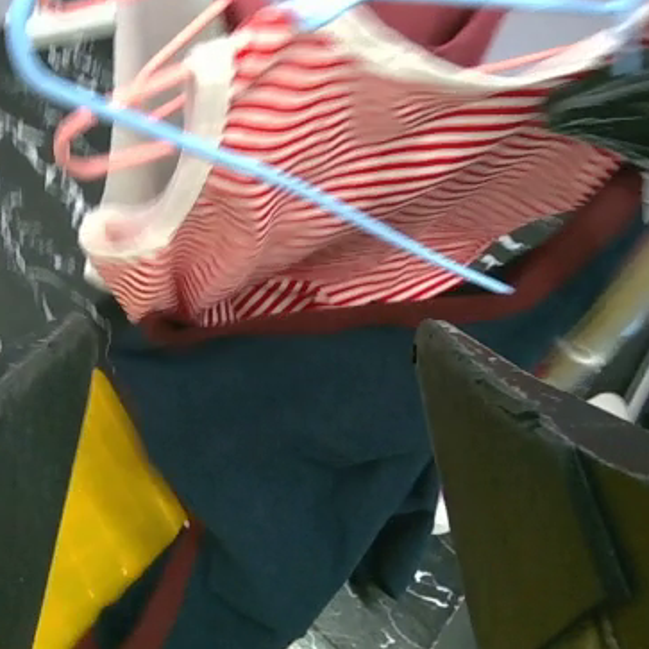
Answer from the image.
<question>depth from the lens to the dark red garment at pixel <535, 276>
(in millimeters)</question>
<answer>Estimated at 339 mm.</answer>
